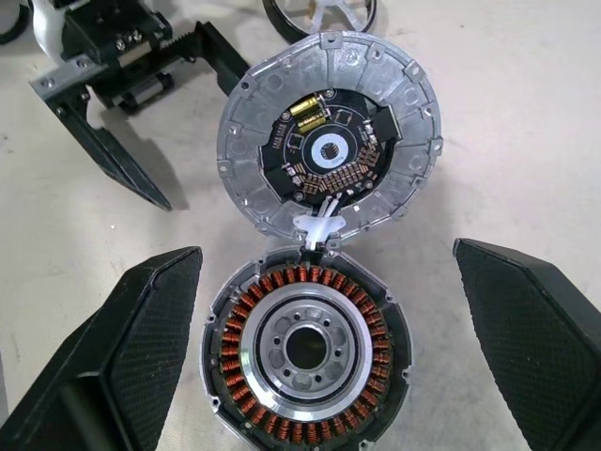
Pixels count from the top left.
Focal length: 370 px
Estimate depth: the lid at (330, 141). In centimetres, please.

14.8 centimetres.

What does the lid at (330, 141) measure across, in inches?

3.4 inches.

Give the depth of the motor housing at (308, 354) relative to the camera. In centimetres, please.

15.4 centimetres.

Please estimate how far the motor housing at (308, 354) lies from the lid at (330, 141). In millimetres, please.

88 millimetres.

